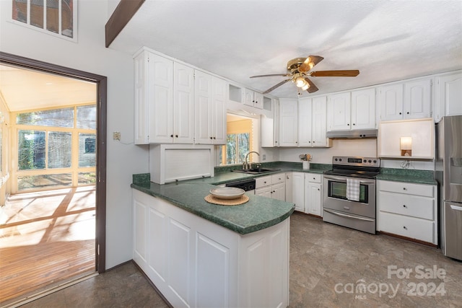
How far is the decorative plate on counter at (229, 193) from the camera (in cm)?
153.7
